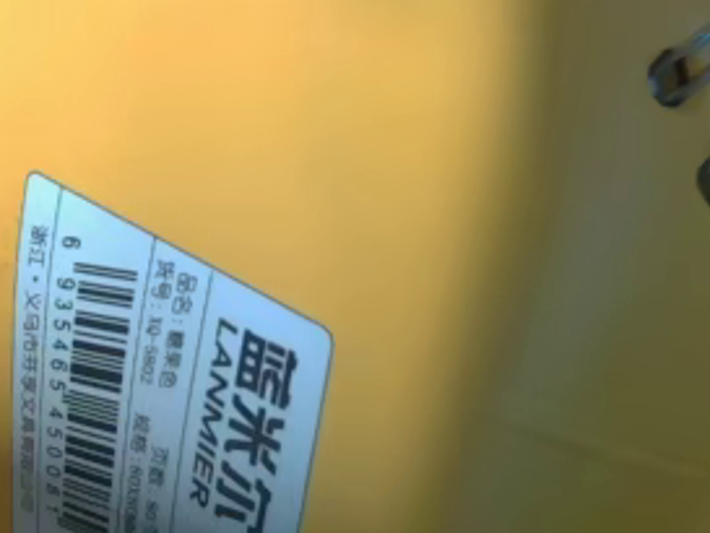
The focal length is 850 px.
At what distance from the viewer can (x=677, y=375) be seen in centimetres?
7.2

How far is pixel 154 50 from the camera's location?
0.219 feet

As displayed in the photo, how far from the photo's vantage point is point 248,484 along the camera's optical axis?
0.233 feet

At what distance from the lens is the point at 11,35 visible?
68 millimetres

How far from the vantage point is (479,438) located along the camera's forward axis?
0.067 meters

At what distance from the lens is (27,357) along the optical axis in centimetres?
7.1

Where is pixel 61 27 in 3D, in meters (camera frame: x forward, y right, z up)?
(0.068, -0.024, 0.019)

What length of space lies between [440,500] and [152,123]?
38 mm

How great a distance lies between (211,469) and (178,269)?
18 mm

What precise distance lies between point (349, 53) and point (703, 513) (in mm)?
51

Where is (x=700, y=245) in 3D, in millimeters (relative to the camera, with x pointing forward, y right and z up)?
(71, 28, 2)

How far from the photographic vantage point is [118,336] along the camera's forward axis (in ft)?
0.229

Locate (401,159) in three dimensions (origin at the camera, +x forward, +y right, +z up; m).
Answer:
(0.065, 0.003, 0.008)

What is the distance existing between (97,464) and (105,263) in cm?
1.8

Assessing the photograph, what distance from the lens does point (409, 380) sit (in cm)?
6.7

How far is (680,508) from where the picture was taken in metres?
0.076
